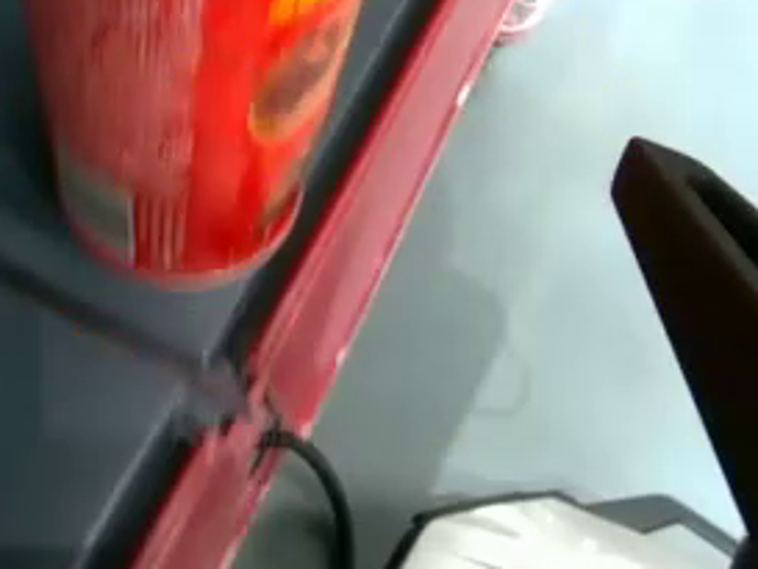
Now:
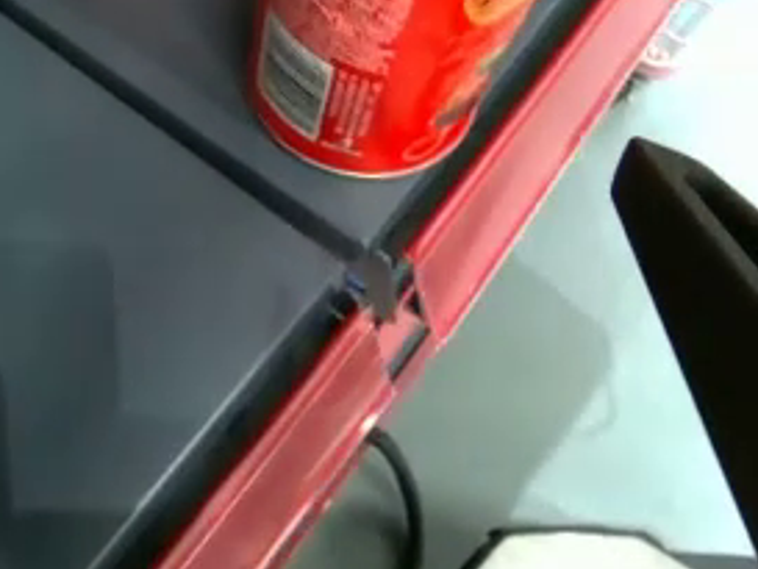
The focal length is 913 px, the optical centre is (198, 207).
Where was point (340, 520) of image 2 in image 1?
[268, 527]
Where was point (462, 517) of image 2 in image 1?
[386, 501]
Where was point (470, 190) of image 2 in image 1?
[307, 279]
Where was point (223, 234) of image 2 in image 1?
[49, 376]
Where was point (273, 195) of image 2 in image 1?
[99, 321]
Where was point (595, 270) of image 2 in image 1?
[480, 239]
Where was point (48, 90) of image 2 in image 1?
out of view
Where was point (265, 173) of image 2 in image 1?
[87, 298]
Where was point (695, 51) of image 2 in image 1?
[544, 12]
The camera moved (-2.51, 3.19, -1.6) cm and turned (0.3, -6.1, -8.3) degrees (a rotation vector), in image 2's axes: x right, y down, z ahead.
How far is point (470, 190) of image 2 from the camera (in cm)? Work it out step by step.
Same point in image 1: (307, 279)
Lens distortion: small
Corrected for the turn = (307, 279) rotated by (-0.3, 6.1, 8.3) degrees = (395, 308)
Shift in y = 308 - 190 = 118 px
Pixels from centre = 308 - 207 = 101 px
Depth = (focal length × move down - pixels from centre × move ahead) / shift = (913 × 3.19 - 101 × (-1.6)) / 118 = (2912.47 - (-161.6)) / 118 = 3074.07 / 118 = 26.1 cm
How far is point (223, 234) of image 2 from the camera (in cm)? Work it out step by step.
Same point in image 1: (49, 376)
Lens distortion: small
Corrected for the turn = (49, 376) rotated by (-0.3, 6.1, 8.3) degrees = (124, 363)
Shift in y = 363 - 234 = 129 px
Pixels from centre = 363 - 207 = 156 px
Depth = (focal length × move down - pixels from centre × move ahead) / shift = (913 × 3.19 - 156 × (-1.6)) / 129 = (2912.47 - (-249.6)) / 129 = 3162.07 / 129 = 24.5 cm
